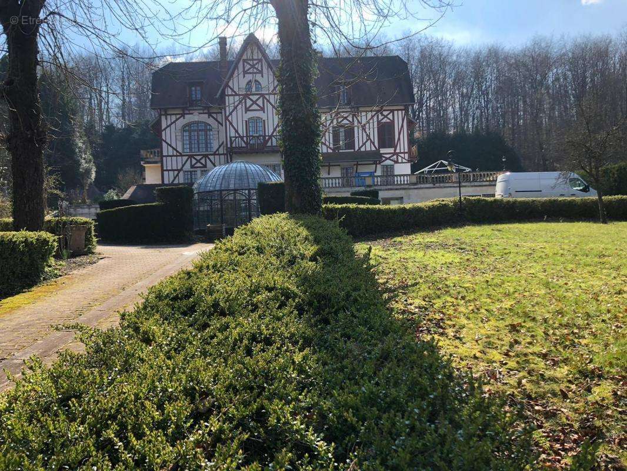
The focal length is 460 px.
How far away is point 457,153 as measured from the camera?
44.3 metres

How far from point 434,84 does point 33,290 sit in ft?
160

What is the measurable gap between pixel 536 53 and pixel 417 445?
5497cm

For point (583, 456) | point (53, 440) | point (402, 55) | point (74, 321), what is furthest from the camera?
point (402, 55)

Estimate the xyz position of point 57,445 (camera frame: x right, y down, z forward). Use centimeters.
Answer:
(-79, 65, 142)

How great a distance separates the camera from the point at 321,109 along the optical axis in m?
32.4

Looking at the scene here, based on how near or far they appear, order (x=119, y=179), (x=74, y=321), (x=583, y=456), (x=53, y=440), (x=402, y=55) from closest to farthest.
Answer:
1. (x=53, y=440)
2. (x=583, y=456)
3. (x=74, y=321)
4. (x=119, y=179)
5. (x=402, y=55)

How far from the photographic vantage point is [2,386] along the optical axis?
372cm

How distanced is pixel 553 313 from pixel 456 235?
8.57m

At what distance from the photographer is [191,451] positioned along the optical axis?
144 centimetres

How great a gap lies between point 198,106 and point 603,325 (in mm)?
31928

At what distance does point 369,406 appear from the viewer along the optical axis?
1.80 meters

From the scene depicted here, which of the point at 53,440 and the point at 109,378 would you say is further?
the point at 109,378

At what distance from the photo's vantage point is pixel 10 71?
914cm

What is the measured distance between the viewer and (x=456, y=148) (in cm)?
4444

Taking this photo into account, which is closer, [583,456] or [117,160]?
[583,456]

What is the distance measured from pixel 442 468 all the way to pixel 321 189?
34.8ft

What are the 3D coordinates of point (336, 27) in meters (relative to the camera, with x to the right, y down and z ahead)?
(0.39, -3.47, 7.66)

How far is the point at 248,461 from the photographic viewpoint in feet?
5.42

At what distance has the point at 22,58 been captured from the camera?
30.3 feet

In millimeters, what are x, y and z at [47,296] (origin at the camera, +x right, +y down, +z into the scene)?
(-4527, 1035, 7797)

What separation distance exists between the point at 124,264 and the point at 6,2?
5996mm

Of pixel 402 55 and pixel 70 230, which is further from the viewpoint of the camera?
pixel 402 55
